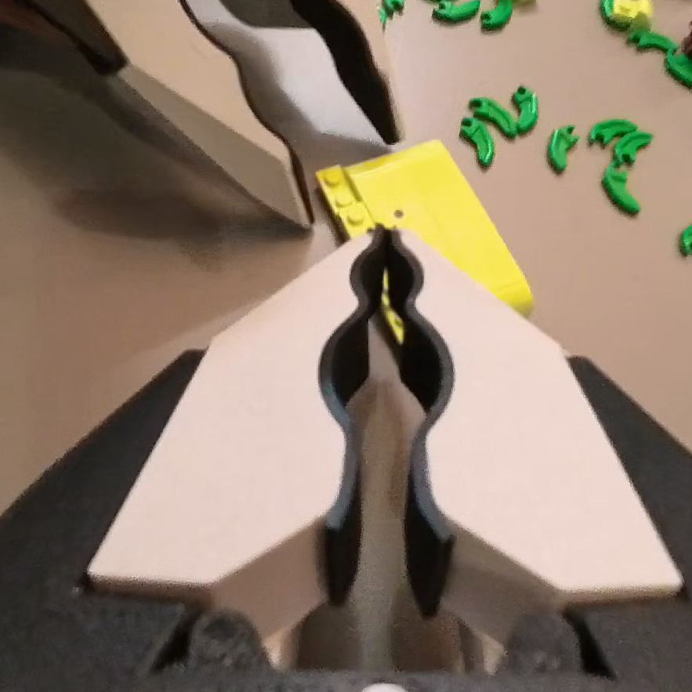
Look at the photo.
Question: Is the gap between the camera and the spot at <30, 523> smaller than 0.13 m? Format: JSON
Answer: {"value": true}

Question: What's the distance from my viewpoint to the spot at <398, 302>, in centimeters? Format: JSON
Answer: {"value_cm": 12.8}

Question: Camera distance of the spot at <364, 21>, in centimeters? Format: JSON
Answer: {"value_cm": 16.4}

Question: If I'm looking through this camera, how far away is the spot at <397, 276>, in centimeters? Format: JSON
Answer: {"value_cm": 12.4}

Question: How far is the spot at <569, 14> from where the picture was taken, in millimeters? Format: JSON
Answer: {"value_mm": 221}

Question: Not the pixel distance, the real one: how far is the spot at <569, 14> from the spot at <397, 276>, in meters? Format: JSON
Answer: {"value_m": 0.164}

